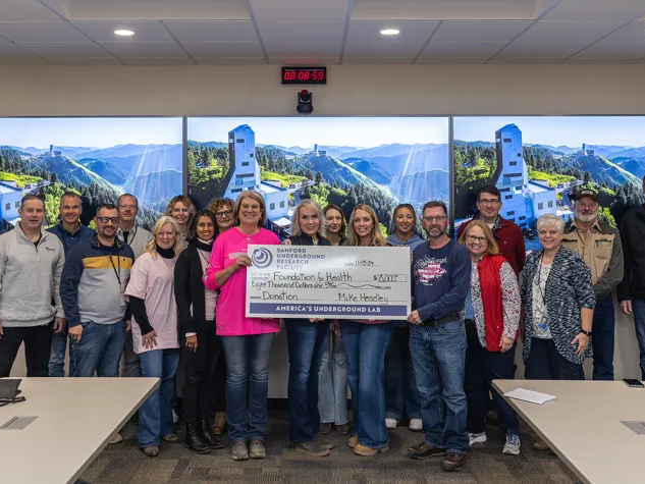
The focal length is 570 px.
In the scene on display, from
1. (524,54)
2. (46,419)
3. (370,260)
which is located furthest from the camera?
(524,54)

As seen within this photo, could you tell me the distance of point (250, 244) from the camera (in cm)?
349

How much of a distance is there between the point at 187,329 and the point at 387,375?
1.49 m

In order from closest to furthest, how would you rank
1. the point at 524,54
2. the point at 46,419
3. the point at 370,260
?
the point at 46,419 → the point at 370,260 → the point at 524,54

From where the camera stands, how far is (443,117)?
4.65 m

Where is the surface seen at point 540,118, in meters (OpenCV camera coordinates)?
(1.77, -1.00, 4.64)

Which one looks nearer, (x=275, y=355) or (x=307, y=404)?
(x=307, y=404)

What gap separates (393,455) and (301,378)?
30.8 inches

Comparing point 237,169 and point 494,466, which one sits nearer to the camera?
point 494,466

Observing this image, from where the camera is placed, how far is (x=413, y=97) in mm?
4695

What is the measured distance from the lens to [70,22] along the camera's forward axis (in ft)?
12.0

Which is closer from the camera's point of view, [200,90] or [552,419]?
[552,419]

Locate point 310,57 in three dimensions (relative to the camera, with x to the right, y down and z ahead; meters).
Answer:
(-0.10, -1.44, 4.48)

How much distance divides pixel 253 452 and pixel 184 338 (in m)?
0.84

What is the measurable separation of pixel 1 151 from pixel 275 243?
261cm

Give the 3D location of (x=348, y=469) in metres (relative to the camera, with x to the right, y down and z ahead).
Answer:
(0.16, 1.37, 3.46)

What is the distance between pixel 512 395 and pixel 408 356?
175 cm

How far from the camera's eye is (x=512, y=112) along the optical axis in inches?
185

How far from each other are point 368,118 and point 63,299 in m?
2.63

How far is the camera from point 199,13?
3599mm

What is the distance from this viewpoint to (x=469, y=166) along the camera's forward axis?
15.1ft

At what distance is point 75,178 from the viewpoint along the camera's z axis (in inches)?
182

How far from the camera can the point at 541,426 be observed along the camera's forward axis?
82.4 inches
